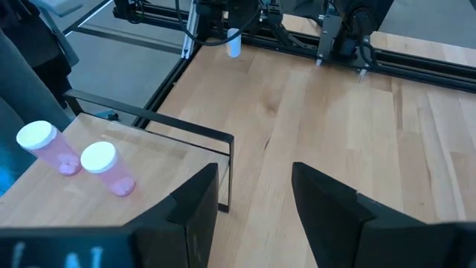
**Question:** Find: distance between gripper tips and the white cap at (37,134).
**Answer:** 0.208 metres

